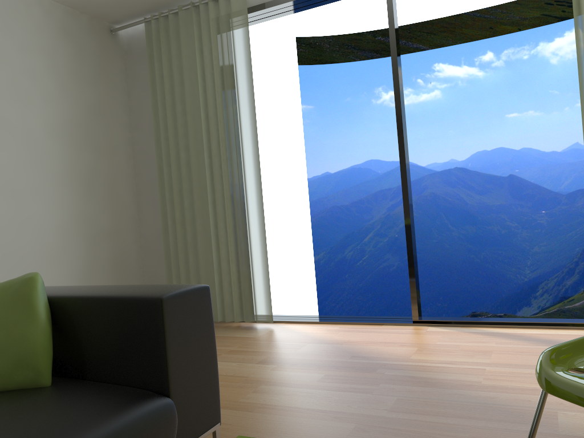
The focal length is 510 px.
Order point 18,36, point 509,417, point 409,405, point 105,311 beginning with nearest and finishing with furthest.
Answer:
point 105,311 → point 509,417 → point 409,405 → point 18,36

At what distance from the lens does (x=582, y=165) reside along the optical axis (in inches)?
328

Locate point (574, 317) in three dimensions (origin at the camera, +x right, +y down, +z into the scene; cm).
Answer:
(474, 165, 850)

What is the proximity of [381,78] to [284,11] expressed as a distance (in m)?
5.99

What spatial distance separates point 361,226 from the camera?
9.71 m

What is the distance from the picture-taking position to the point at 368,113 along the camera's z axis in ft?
31.7

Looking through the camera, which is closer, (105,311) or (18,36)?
(105,311)

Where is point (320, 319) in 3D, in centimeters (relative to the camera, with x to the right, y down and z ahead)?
(22, 77, 389)

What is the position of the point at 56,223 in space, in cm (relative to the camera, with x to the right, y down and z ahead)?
(-177, 4, 380)

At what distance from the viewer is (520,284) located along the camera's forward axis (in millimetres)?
8877

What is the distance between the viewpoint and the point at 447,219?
9.32 metres

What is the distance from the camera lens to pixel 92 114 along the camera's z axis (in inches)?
164

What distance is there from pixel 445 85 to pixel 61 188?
7.40 metres

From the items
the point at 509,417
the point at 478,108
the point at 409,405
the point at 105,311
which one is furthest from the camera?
the point at 478,108

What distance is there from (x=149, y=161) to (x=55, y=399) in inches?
130

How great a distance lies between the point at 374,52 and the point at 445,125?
1.95m

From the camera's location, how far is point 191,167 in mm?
4098

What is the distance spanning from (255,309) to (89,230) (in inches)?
58.6

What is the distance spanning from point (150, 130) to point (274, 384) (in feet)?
9.14

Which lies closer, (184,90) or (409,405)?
(409,405)

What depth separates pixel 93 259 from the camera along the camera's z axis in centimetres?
408

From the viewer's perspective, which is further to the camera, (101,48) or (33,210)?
(101,48)

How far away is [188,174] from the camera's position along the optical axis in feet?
13.6
